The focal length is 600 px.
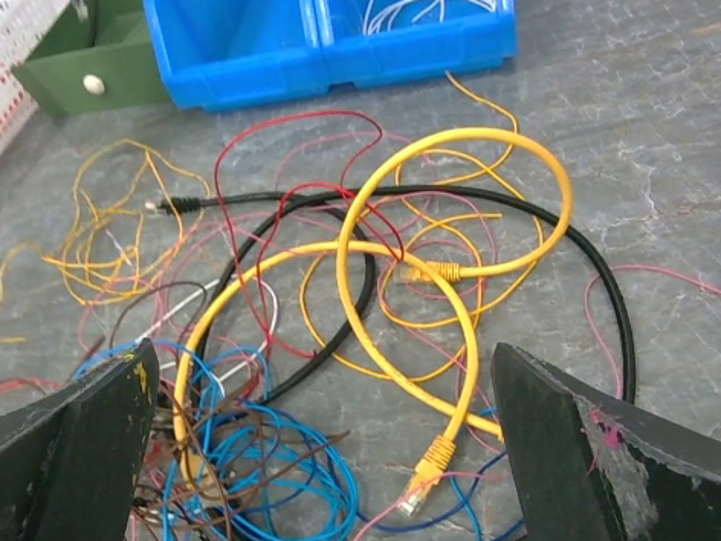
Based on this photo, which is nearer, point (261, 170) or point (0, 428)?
point (0, 428)

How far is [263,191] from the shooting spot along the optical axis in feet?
1.596

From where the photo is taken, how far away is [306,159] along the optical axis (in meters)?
0.497

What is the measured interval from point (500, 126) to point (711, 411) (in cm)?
25.1

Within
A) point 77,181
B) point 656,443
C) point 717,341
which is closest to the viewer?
point 656,443

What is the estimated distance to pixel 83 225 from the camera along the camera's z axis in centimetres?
52.1

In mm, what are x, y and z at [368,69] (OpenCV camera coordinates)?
(6, -167, 498)

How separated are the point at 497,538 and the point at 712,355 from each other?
0.149 metres

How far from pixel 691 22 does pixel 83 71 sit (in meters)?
0.554

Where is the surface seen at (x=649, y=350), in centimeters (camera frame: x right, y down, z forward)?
(15.6, 4.3, 32.9)

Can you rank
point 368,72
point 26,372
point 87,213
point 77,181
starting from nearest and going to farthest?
point 26,372
point 368,72
point 87,213
point 77,181

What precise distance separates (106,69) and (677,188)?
522 millimetres

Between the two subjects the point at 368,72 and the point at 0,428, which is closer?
the point at 0,428

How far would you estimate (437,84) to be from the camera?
1.683ft

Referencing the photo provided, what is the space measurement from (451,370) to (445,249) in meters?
0.090

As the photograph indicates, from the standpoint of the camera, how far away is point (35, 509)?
86mm

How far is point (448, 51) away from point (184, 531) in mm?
390

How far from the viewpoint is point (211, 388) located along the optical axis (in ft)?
1.238

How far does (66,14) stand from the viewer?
67.7cm

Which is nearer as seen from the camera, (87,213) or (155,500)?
(155,500)

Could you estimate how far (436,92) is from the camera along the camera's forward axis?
50.6cm

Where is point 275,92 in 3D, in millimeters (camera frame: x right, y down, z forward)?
(-75, -157, 526)

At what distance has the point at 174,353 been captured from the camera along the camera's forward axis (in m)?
0.401
